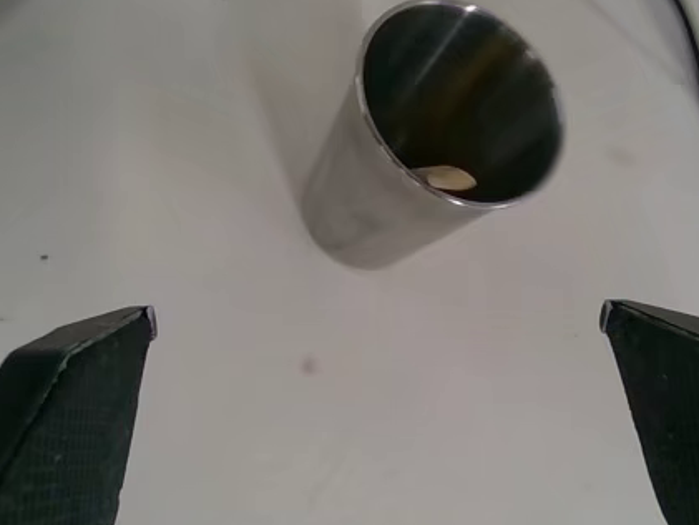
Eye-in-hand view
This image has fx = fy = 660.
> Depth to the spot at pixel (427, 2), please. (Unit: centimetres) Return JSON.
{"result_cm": 18.5}
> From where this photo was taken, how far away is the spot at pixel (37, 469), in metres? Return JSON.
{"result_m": 0.064}
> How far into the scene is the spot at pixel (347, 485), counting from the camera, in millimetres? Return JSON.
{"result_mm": 223}
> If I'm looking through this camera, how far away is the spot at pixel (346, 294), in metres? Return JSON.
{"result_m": 0.251}
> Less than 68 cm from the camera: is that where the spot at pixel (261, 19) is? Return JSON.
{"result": true}
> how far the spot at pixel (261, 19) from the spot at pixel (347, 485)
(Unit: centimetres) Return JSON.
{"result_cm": 18.9}
